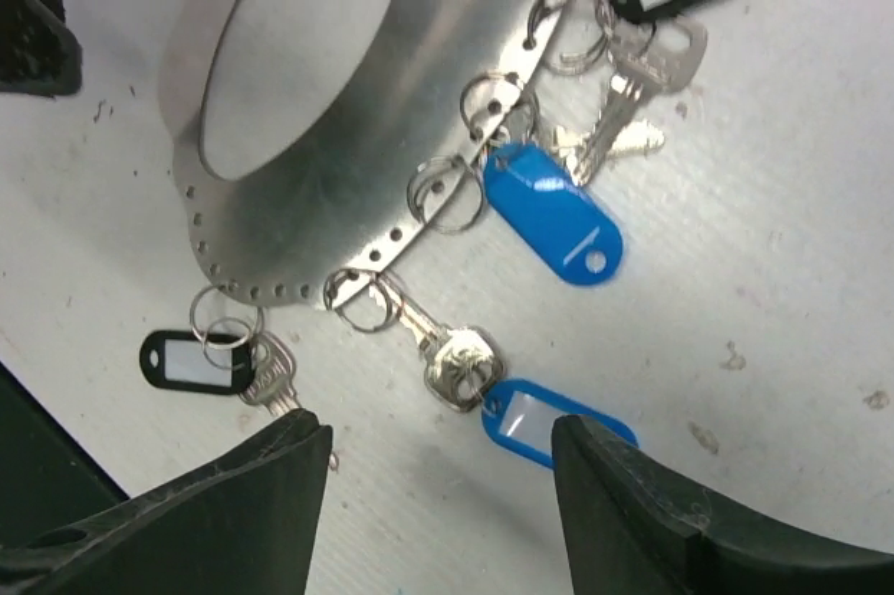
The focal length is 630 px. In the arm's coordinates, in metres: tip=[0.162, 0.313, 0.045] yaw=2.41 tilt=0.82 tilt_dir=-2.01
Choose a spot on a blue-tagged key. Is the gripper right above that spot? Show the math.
Blue-tagged key: pixel (523, 408)
Spot straight below the gripper: (483, 388)
Error right in the image: about 0.012 m
Error up in the image: about -0.005 m
Image right, in the arm's axes = (cos(yaw), sin(yaw)) = (cos(2.41), sin(2.41)) = (-0.744, 0.668)
Image up, in the arm's axes = (-sin(yaw), cos(yaw)) = (-0.668, -0.744)
Move = error right * image right + error up * image up = 0.012 * (-0.744, 0.668) + (-0.005) * (-0.668, -0.744) = (-0.006, 0.012) m
Goal = tip + move = (0.162, 0.313) + (-0.006, 0.012) = (0.156, 0.325) m
Length of the move = sqrt((-0.006)^2 + 0.012^2) = 0.013 m
Lined up (within 0.02 m)? 0.013 < 0.02, so yes
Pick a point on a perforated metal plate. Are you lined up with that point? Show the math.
Perforated metal plate: pixel (312, 216)
Spot straight below the gripper: (483, 388)
Error right in the image: about -0.058 m
Error up in the image: about 0.054 m
Image right, in the arm's axes = (cos(yaw), sin(yaw)) = (cos(2.41), sin(2.41)) = (-0.744, 0.668)
Image up, in the arm's axes = (-sin(yaw), cos(yaw)) = (-0.668, -0.744)
Move = error right * image right + error up * image up = -0.058 * (-0.744, 0.668) + 0.054 * (-0.668, -0.744) = (0.007, -0.079) m
Goal = tip + move = (0.162, 0.313) + (0.007, -0.079) = (0.169, 0.234) m
Length of the move = sqrt(0.007^2 + (-0.079)^2) = 0.079 m
Lined up (within 0.02 m)? 0.079 >= 0.02, so no
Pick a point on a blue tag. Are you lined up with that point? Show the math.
Blue tag: pixel (554, 214)
Spot straight below the gripper: (483, 388)
Error right in the image: about 0.021 m
Error up in the image: about 0.053 m
Image right, in the arm's axes = (cos(yaw), sin(yaw)) = (cos(2.41), sin(2.41)) = (-0.744, 0.668)
Image up, in the arm's axes = (-sin(yaw), cos(yaw)) = (-0.668, -0.744)
Move = error right * image right + error up * image up = 0.021 * (-0.744, 0.668) + 0.053 * (-0.668, -0.744) = (-0.051, -0.025) m
Goal = tip + move = (0.162, 0.313) + (-0.051, -0.025) = (0.111, 0.288) m
Length of the move = sqrt((-0.051)^2 + (-0.025)^2) = 0.057 m
Lined up (within 0.02 m)? 0.057 >= 0.02, so no
